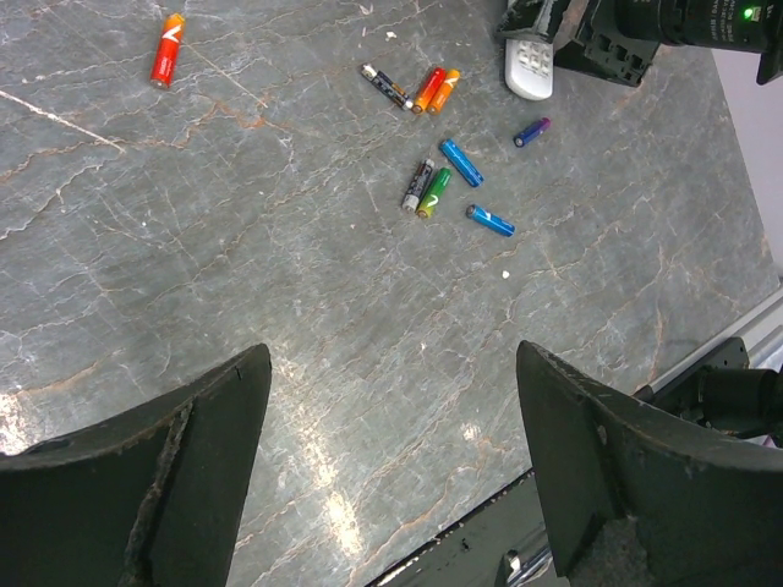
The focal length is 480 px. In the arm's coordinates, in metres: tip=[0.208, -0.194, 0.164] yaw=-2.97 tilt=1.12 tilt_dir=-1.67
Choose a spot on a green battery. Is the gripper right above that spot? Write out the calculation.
Green battery: at (442, 180)
Going straight down, the gripper lands at: (263, 370)
Gap right in the image ≈ 0.120 m
Gap up in the image ≈ 0.140 m
Image right, in the arm's axes = (cos(yaw), sin(yaw)) = (cos(-2.97), sin(-2.97)) = (-0.985, -0.171)
Image up, in the arm's axes = (-sin(yaw), cos(yaw)) = (0.171, -0.985)
Move = gap right × image right + gap up × image up = 0.120 × (-0.985, -0.171) + 0.140 × (0.171, -0.985) = (-0.094, -0.158) m
New position = tip + move = (0.208, -0.194) + (-0.094, -0.158) = (0.114, -0.352) m
Distance to move = √((-0.094)² + (-0.158)²) = 0.184 m
Lined up (within 0.02 m)? 0.184 ≥ 0.02, so no
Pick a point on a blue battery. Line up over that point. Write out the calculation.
Blue battery: at (455, 155)
Going straight down, the gripper lands at: (263, 370)
Gap right in the image ≈ 0.134 m
Gap up in the image ≈ 0.163 m
Image right, in the arm's axes = (cos(yaw), sin(yaw)) = (cos(-2.97), sin(-2.97)) = (-0.985, -0.171)
Image up, in the arm's axes = (-sin(yaw), cos(yaw)) = (0.171, -0.985)
Move = gap right × image right + gap up × image up = 0.134 × (-0.985, -0.171) + 0.163 × (0.171, -0.985) = (-0.104, -0.183) m
New position = tip + move = (0.208, -0.194) + (-0.104, -0.183) = (0.104, -0.377) m
Distance to move = √((-0.104)² + (-0.183)²) = 0.210 m
Already lined up (within 0.02 m)? 0.210 ≥ 0.02, so no
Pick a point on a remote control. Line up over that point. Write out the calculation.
Remote control: at (529, 60)
Going straight down, the gripper lands at: (263, 370)
Gap right in the image ≈ 0.198 m
Gap up in the image ≈ 0.256 m
Image right, in the arm's axes = (cos(yaw), sin(yaw)) = (cos(-2.97), sin(-2.97)) = (-0.985, -0.171)
Image up, in the arm's axes = (-sin(yaw), cos(yaw)) = (0.171, -0.985)
Move = gap right × image right + gap up × image up = 0.198 × (-0.985, -0.171) + 0.256 × (0.171, -0.985) = (-0.151, -0.286) m
New position = tip + move = (0.208, -0.194) + (-0.151, -0.286) = (0.057, -0.480) m
Distance to move = √((-0.151)² + (-0.286)²) = 0.323 m
Already lined up (within 0.02 m)? 0.323 ≥ 0.02, so no
